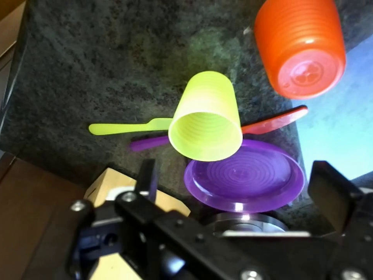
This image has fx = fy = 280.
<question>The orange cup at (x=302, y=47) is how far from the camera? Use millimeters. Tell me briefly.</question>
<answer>The depth is 213 millimeters.</answer>
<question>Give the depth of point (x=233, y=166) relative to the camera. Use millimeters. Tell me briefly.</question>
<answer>454 millimeters.</answer>
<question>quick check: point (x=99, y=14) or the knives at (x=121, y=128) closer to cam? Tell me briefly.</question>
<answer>Point (x=99, y=14) is nearer the lens.</answer>
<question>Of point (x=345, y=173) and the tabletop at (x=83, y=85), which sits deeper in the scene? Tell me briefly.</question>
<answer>Point (x=345, y=173) is more distant.</answer>
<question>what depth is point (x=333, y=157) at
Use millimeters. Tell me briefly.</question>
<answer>Depth: 422 millimeters.</answer>
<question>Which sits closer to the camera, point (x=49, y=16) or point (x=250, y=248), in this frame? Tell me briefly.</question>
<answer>Point (x=250, y=248).</answer>
